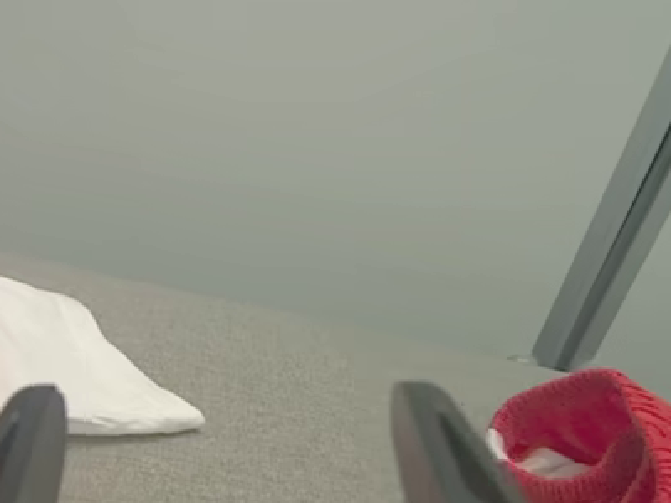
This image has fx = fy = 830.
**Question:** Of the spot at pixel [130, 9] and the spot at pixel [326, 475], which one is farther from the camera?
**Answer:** It's the spot at pixel [130, 9].

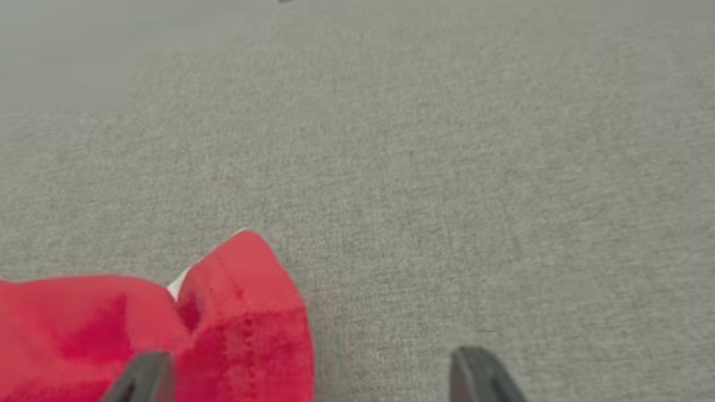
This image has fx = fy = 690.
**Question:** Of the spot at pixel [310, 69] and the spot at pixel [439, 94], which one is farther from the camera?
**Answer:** It's the spot at pixel [310, 69].

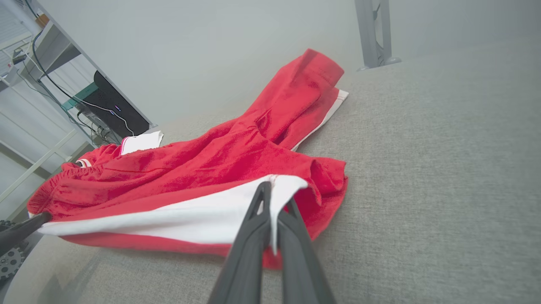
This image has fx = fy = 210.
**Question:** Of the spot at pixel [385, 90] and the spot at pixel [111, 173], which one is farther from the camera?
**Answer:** It's the spot at pixel [385, 90].

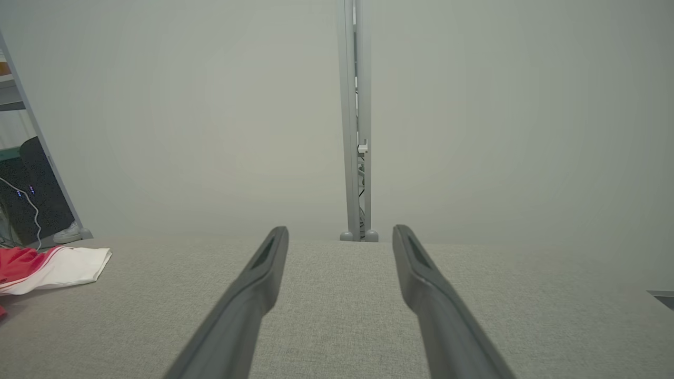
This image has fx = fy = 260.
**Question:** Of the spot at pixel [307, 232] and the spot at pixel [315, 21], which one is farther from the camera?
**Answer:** It's the spot at pixel [307, 232].

